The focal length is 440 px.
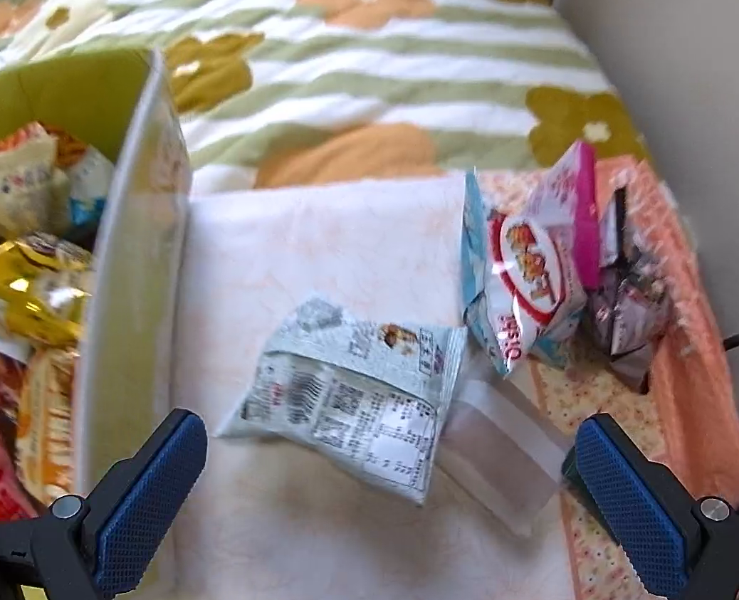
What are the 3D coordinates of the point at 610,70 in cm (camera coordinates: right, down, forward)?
(58.9, -56.9, 85.7)

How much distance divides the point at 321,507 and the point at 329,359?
92mm

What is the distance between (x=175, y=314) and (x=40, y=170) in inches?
5.03

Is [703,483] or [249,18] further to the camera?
[249,18]

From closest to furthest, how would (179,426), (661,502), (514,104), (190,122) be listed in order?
(661,502) < (179,426) < (190,122) < (514,104)

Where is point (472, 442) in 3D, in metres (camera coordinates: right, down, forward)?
(0.056, 0.079, 0.228)

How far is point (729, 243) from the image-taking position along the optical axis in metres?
0.63

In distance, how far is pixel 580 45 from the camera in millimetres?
760

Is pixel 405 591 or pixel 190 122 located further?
pixel 190 122

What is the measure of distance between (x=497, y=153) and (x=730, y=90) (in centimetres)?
53.1

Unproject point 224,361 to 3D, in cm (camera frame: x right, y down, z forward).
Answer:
(-8.9, 3.8, 25.7)

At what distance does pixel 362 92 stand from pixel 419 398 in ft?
1.68

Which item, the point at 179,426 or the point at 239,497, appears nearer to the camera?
the point at 179,426

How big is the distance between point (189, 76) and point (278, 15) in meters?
0.23

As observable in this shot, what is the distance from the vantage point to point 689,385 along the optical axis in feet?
0.86

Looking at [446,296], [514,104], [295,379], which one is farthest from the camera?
[514,104]

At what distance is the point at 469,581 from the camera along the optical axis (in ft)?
0.71

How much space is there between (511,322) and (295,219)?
16.9 cm

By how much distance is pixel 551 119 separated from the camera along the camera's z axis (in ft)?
2.06

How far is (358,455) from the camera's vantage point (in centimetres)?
19.1

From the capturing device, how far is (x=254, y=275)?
0.28 m

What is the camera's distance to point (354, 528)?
225mm

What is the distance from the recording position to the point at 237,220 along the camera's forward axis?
300 mm
